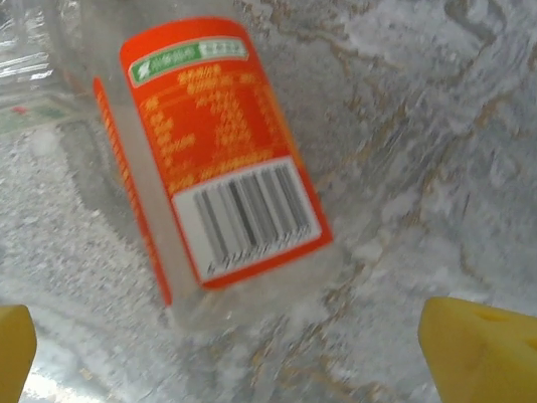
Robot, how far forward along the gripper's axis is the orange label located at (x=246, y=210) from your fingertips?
2.0 centimeters.
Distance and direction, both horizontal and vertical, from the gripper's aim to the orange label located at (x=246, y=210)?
Right 0.5 centimeters / up 1.8 centimeters.
